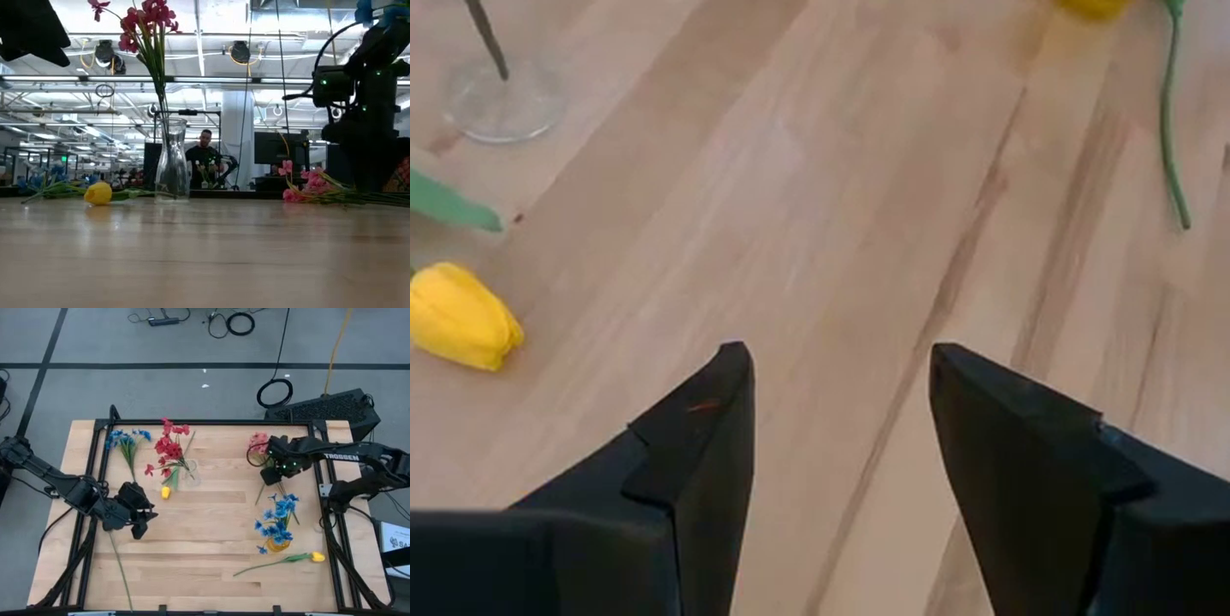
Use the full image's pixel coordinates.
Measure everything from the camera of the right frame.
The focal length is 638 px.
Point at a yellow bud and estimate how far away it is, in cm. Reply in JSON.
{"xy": [458, 319], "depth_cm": 23.5}
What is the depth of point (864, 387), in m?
0.29
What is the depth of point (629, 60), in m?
0.33
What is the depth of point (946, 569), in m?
0.27
